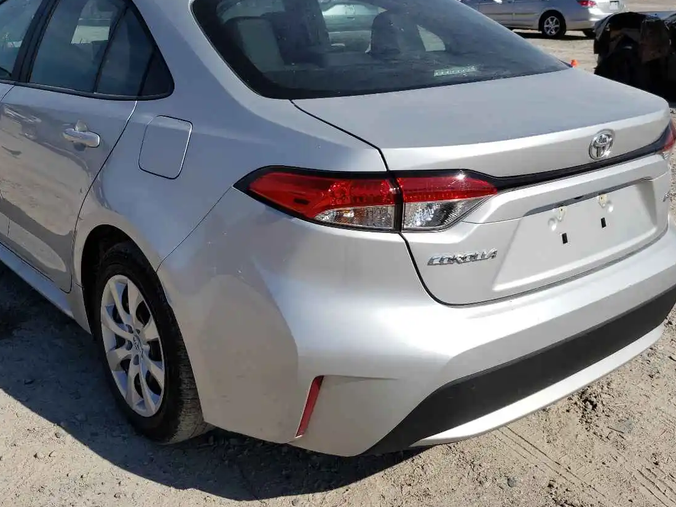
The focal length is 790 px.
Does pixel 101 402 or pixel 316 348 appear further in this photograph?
pixel 101 402

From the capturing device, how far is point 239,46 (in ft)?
8.63

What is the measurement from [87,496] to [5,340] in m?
1.37

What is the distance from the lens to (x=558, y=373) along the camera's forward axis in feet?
8.17

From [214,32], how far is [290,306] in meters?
1.07

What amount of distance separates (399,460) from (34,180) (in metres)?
1.91

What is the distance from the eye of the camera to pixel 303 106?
235 centimetres

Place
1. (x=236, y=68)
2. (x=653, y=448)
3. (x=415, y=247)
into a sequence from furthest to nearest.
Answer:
(x=653, y=448)
(x=236, y=68)
(x=415, y=247)

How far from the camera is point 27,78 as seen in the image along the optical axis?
351cm

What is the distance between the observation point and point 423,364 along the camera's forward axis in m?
2.18

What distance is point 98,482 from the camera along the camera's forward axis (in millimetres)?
2761

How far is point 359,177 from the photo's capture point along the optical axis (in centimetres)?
208

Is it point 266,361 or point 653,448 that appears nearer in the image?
point 266,361

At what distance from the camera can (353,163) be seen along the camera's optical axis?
81.8 inches

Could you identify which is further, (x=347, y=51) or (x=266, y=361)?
(x=347, y=51)

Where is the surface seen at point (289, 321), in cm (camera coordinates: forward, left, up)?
(219, 14, -19)

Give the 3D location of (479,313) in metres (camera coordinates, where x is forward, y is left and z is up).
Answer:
(2.26, -0.40, -0.17)

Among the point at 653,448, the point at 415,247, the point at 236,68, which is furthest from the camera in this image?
the point at 653,448

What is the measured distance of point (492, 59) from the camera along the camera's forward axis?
297 cm

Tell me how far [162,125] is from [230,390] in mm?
898

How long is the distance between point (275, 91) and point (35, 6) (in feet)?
6.16

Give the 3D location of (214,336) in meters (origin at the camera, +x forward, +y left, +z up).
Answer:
(2.39, 0.38, -0.25)

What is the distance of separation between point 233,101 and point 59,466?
4.87 ft
